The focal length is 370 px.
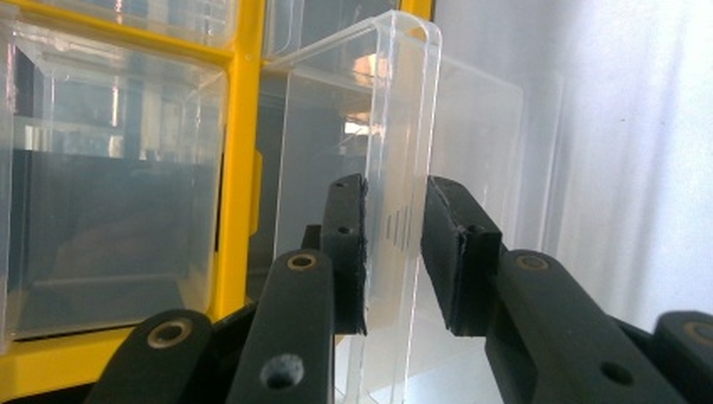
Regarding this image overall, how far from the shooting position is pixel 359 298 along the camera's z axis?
8.0 cm

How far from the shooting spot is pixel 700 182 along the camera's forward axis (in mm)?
123

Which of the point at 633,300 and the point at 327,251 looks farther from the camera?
the point at 633,300

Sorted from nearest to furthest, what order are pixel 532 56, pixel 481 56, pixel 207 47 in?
pixel 207 47, pixel 532 56, pixel 481 56

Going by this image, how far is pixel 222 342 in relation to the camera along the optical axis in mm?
65

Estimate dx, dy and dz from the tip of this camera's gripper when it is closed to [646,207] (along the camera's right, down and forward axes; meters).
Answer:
(0.098, 0.000, 0.024)

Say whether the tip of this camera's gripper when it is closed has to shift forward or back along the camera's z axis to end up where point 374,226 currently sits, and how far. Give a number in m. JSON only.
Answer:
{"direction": "back", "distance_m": 0.020}

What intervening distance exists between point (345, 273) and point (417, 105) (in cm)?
4.4

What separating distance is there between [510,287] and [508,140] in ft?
0.42

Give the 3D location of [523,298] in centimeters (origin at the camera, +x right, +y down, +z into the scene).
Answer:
(2.9, 1.7, 6.4)

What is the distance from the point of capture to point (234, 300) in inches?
6.70

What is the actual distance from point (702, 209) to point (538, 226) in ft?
0.19

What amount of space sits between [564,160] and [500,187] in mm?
32

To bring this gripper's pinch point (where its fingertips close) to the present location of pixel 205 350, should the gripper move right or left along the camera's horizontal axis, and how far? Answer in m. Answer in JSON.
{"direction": "left", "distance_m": 0.034}

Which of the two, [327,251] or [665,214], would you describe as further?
[665,214]

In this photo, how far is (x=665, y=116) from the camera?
0.430 ft

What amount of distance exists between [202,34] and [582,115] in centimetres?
16.4

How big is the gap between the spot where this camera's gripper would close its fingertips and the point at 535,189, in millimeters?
95

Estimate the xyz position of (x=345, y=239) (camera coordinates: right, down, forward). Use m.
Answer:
(-0.002, 0.008, 0.076)

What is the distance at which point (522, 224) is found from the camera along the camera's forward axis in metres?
0.18

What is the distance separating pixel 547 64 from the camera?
16.8cm

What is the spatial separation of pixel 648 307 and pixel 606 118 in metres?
0.07

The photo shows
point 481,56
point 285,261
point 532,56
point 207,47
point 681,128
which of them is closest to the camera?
point 285,261

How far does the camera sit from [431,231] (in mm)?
92

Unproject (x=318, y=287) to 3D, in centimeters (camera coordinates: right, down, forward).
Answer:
(-0.7, 1.5, 6.7)

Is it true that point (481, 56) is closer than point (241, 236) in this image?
No

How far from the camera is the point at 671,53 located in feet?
0.43
